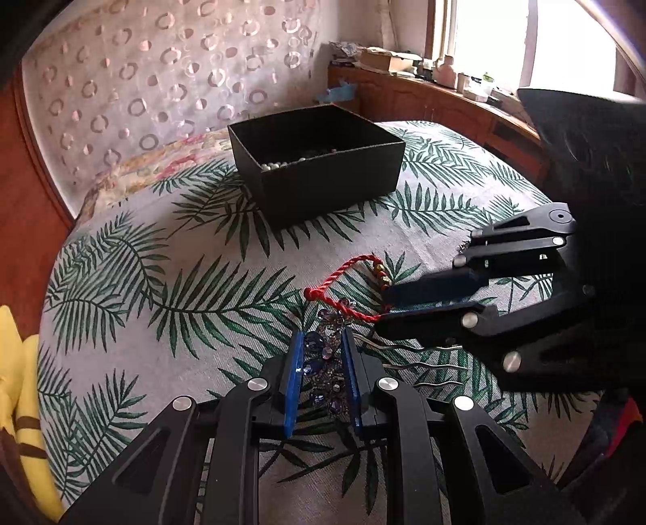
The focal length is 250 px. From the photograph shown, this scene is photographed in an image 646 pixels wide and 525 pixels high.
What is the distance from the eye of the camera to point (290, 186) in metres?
0.164

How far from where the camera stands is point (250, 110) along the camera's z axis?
5.332 feet

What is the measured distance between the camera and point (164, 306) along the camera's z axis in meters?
0.150

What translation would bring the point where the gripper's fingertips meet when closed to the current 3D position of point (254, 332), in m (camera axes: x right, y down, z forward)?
(-0.040, 0.000, 0.011)

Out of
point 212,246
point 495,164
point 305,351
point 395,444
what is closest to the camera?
point 395,444

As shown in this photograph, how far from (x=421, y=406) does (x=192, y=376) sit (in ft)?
0.403

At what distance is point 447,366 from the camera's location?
5.01 inches

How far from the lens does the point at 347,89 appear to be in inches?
57.27

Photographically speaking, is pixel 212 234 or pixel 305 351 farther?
pixel 212 234

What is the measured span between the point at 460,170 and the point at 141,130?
2.028m

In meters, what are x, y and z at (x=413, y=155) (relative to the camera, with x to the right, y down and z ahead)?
(0.118, -0.155, 0.282)

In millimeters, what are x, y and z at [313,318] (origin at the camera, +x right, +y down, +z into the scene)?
(-5, 26, 148)

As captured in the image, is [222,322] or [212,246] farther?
[212,246]

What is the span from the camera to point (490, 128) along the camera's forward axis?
875 millimetres

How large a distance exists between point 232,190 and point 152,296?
132 millimetres

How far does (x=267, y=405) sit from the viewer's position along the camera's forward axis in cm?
7.2

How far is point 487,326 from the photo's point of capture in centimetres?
8.1

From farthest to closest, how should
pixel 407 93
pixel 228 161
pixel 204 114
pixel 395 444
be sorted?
pixel 204 114 → pixel 407 93 → pixel 228 161 → pixel 395 444

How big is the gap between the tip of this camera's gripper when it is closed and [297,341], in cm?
2.6

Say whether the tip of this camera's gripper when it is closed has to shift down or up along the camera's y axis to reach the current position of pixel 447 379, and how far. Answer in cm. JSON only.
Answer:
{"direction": "down", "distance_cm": 2.6}

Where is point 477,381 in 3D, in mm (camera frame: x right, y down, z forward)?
(95, 65, 120)

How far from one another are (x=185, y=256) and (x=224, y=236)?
37 mm

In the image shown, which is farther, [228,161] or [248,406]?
[228,161]

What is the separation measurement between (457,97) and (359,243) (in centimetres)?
137.6

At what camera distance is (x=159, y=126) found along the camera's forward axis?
1.304 meters

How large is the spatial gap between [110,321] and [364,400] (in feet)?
0.628

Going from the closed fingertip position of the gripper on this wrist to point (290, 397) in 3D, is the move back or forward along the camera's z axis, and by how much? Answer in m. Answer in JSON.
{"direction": "back", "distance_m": 0.056}
